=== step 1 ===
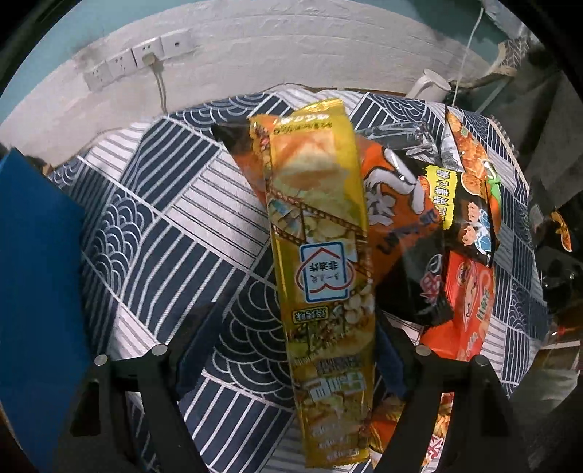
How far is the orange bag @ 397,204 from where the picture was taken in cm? I'd estimate 11 cm.
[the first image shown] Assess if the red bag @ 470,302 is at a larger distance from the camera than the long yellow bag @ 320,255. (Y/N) Y
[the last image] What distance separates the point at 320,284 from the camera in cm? Estimated at 9 cm.
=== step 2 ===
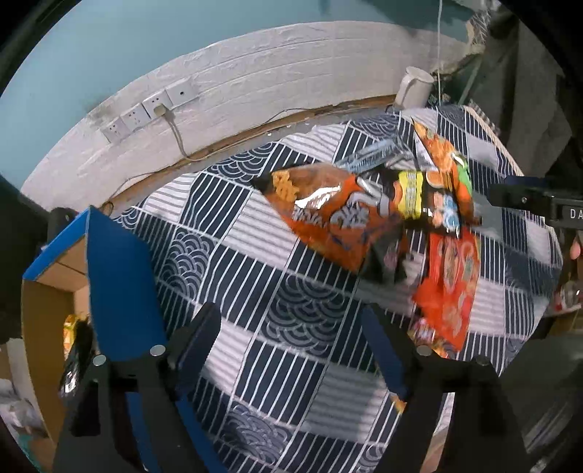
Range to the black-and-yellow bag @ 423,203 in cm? Roughly 20 cm.
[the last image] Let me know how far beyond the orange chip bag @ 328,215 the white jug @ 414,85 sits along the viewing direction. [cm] The white jug @ 414,85 is farther by 38 cm.
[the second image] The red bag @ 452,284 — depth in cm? That's 19 cm.
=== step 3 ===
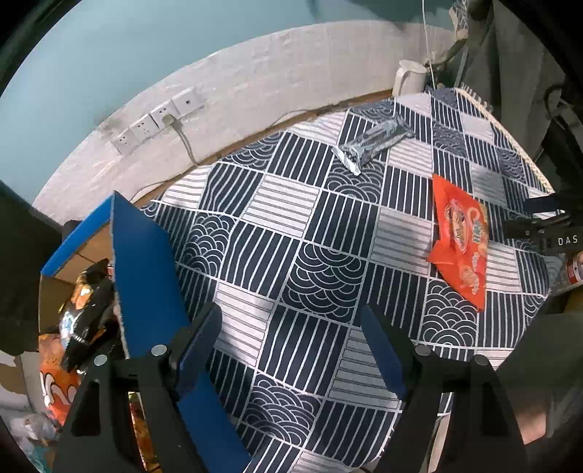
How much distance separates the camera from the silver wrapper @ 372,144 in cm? I'd estimate 26 cm.
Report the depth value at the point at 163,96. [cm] Estimated at 50 cm.
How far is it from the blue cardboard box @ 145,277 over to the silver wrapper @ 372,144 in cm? 30 cm
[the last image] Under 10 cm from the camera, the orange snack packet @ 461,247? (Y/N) N
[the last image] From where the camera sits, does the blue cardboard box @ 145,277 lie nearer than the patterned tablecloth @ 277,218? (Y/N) Y
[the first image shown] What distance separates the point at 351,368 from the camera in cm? Its depth is about 9 cm.
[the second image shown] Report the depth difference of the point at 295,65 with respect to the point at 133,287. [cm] The point at 295,65 is farther by 38 cm.
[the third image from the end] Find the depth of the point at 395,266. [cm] I'd say 10 cm.
